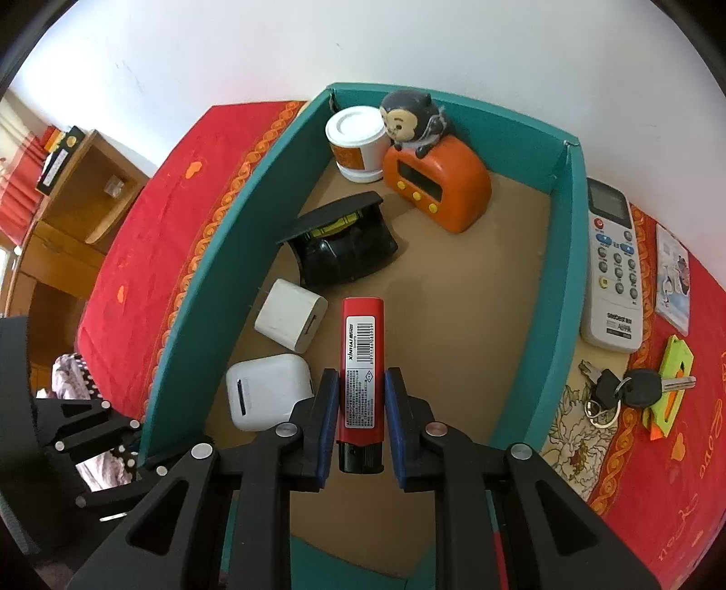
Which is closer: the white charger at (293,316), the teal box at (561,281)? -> Closer: the teal box
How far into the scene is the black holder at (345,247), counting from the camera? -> Estimated at 17.9 cm.
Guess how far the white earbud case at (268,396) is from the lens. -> I'd estimate 14.7 cm.
